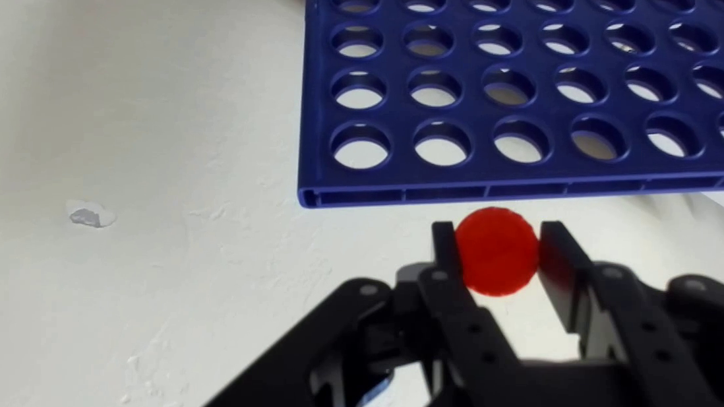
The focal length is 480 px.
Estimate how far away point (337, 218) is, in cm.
33.7
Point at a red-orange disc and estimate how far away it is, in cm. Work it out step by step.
Position in the image: (496, 255)
Edges: (491, 207), (507, 295)
Size in the image = √((507 - 491)² + (295 - 207)²) = 89 px
Physical size ≈ 3.0 cm
Distance = focal length · physical size / size in the image = 480 · 3.0 / 89 = 16.2 cm
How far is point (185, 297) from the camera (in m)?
0.249
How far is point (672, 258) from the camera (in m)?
0.816
